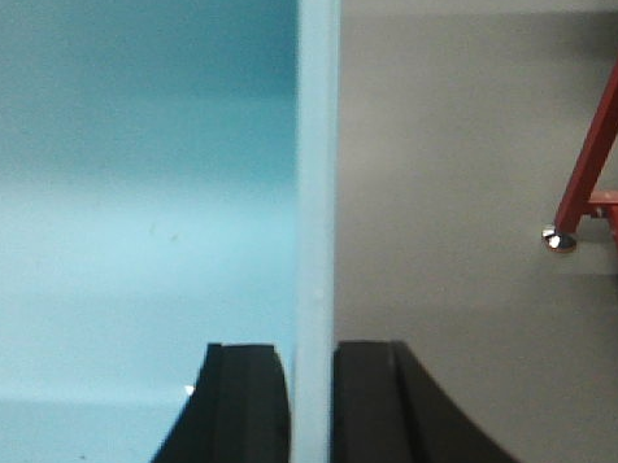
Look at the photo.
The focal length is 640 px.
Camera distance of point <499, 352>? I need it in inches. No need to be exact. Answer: 53 inches.
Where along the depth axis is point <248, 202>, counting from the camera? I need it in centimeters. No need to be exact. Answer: 24 centimeters.
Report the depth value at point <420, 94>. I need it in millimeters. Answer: 1844 millimeters.
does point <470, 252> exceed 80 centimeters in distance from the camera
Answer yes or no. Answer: Yes.
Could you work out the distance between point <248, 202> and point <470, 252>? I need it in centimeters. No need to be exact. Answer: 132 centimeters.
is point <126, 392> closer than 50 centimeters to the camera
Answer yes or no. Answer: Yes.
